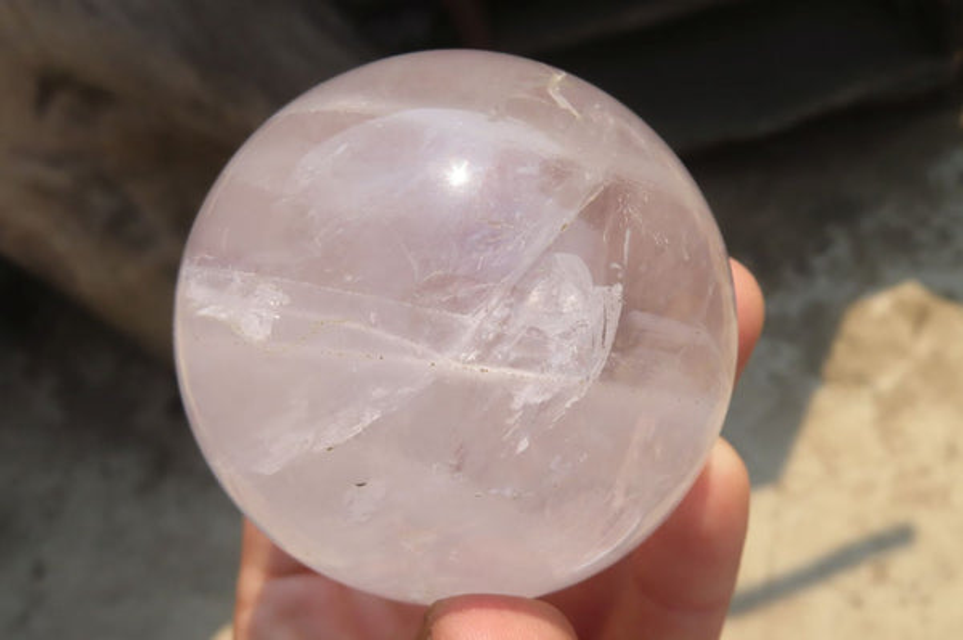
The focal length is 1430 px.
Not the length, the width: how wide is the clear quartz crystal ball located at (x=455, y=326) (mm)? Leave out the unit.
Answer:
70
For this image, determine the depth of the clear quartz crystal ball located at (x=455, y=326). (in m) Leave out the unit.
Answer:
0.175
